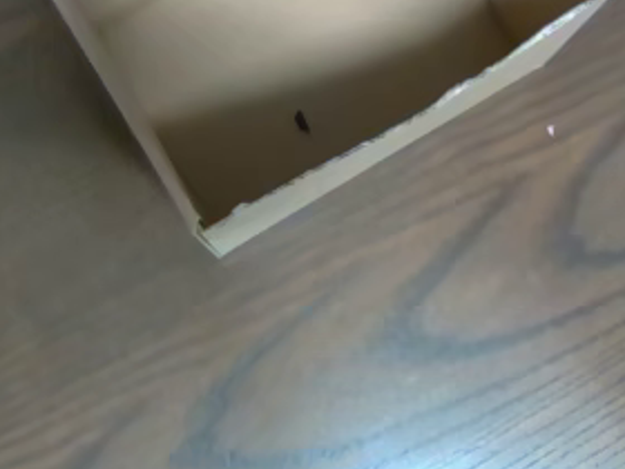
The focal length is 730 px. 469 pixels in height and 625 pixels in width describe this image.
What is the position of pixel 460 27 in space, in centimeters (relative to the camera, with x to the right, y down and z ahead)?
(7.6, -10.5, 37.9)

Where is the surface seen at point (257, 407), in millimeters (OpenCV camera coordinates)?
(-27, 85, 351)

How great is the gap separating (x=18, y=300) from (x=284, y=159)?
14.8cm

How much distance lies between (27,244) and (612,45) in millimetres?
314

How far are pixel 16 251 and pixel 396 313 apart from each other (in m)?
0.189

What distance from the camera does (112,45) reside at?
1.219ft

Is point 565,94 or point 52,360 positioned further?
point 565,94

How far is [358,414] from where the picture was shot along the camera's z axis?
352 millimetres

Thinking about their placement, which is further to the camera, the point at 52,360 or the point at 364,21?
the point at 364,21

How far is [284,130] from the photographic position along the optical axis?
0.368m

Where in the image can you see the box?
(378, 123)

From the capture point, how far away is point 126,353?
0.352 m

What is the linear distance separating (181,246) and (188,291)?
2.2cm

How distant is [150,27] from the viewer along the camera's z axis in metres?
0.373

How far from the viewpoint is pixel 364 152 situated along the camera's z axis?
11.08 inches

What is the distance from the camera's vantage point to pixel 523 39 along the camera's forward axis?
0.372 metres

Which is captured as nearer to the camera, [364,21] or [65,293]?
[65,293]

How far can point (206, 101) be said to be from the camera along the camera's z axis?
1.211 feet
